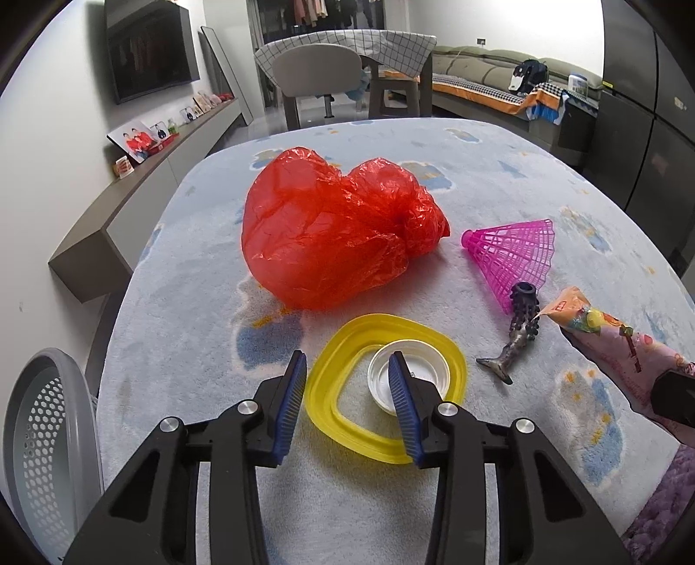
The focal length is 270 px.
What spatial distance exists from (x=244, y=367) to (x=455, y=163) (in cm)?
35.0

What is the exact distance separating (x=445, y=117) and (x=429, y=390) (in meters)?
2.716

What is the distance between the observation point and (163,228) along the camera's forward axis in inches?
10.44

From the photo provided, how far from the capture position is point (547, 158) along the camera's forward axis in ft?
1.178

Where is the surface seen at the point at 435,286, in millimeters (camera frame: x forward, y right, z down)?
(178, 61, -3)

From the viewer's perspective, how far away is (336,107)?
9.107 ft

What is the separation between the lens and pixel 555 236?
0.207 meters

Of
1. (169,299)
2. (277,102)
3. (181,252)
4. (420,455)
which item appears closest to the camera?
(420,455)

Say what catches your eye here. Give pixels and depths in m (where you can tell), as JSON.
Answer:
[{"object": "dark spiky toy", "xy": [519, 330], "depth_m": 0.136}, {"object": "crumpled red plastic bag", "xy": [339, 244], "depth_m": 0.151}, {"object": "white cap", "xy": [427, 368], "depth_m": 0.129}, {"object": "pink shuttlecock", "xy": [515, 257]}, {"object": "grey wall shelf", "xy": [143, 196], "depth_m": 0.653}, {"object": "grey perforated basket", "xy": [39, 439]}]

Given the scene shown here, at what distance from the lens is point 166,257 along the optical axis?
0.225 meters

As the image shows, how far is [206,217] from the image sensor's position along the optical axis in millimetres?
266

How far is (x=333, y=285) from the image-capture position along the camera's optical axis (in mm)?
155

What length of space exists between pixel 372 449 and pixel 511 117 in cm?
195.7

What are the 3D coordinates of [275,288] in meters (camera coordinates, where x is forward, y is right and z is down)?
(0.150, -0.042, -0.002)

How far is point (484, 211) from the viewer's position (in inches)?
9.31

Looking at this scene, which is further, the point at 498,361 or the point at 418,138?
the point at 418,138

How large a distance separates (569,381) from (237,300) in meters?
0.236

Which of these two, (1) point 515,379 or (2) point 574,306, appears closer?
(2) point 574,306
